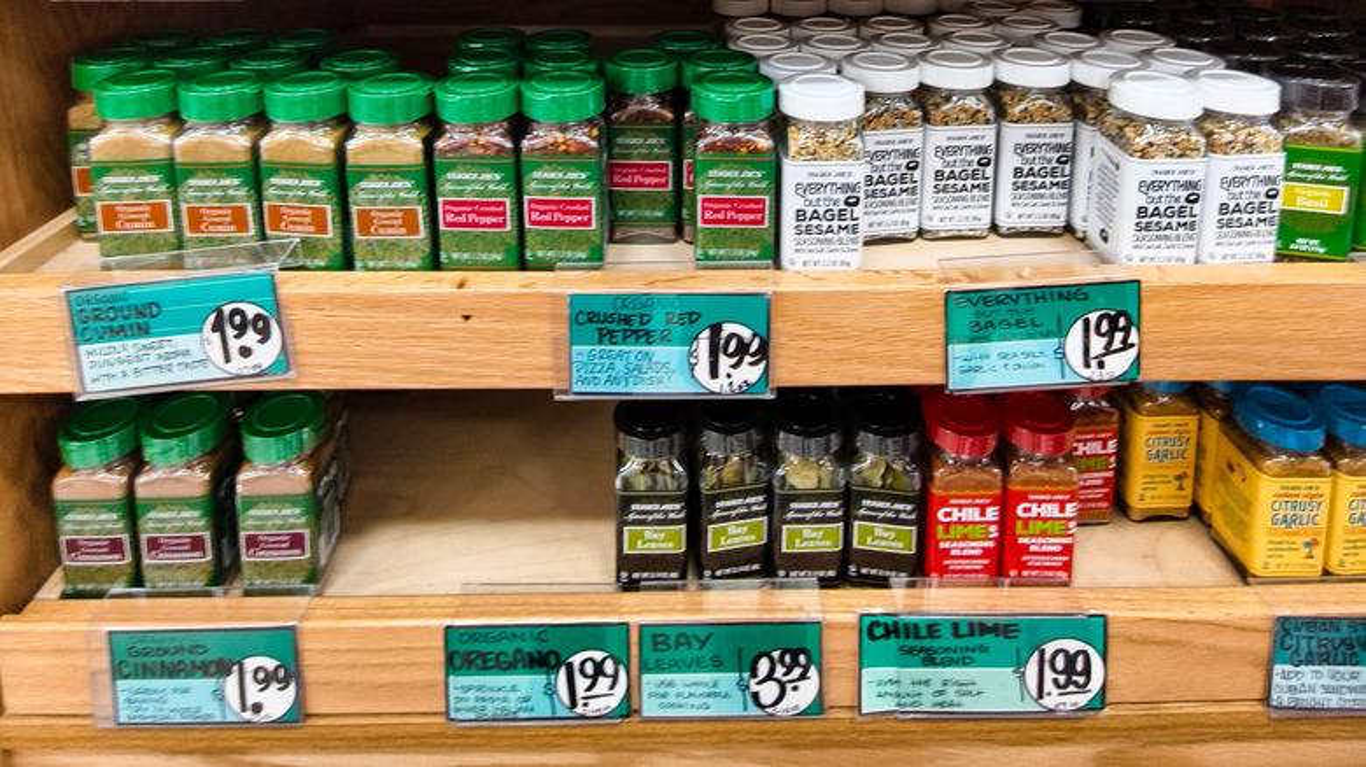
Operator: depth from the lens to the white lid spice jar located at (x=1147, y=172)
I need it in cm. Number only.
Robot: 105.9
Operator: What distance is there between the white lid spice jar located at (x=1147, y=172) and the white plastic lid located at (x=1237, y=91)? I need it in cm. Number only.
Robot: 6.6
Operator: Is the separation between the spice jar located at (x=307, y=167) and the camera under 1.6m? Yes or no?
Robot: yes
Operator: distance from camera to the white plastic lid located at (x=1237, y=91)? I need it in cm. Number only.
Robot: 106.4
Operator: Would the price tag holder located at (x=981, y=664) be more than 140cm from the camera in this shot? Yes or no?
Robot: no
